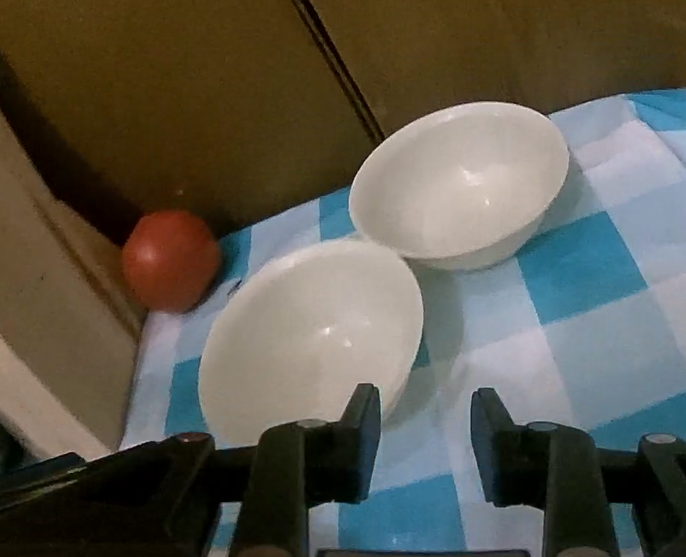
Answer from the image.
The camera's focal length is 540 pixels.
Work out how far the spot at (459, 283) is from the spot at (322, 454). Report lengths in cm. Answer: 18.9
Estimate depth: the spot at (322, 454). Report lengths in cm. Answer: 10.1
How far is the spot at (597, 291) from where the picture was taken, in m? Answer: 0.235
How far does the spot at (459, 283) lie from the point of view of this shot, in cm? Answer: 27.6
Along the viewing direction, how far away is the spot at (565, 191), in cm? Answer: 28.1
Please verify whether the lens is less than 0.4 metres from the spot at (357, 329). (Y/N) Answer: Y
